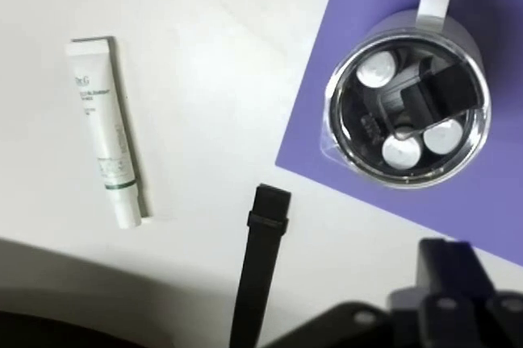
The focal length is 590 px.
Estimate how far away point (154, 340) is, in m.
0.534
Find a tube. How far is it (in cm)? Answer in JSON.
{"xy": [104, 122], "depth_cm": 43.2}
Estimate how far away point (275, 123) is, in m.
0.426
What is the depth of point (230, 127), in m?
0.433
